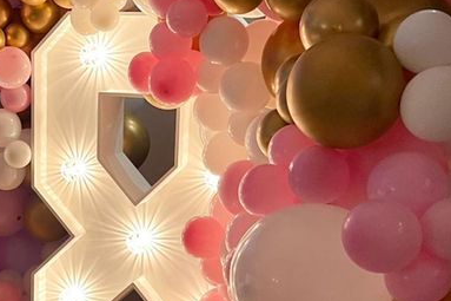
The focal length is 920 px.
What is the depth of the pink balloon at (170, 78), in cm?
192.0
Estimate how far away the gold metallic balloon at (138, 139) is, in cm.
293.9
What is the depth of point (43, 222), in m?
2.809
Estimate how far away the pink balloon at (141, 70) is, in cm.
206.1
